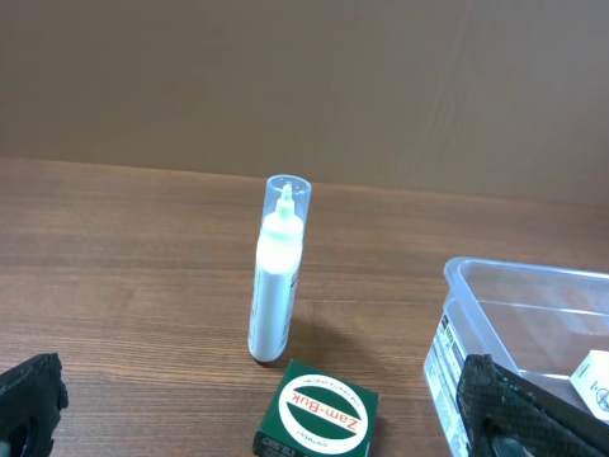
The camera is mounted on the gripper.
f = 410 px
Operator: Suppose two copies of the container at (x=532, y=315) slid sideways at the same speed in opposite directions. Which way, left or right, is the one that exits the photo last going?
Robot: left
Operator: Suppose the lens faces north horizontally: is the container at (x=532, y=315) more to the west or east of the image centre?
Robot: east
